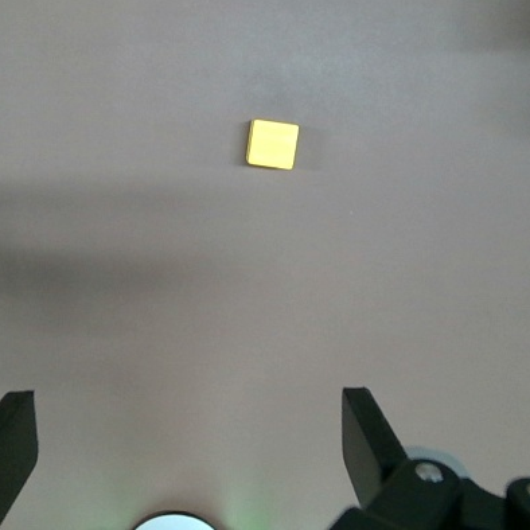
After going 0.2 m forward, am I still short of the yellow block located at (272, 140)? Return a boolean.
true
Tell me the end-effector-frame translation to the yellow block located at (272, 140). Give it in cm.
Go 6.8 cm right, 8.7 cm up and 42.4 cm forward.
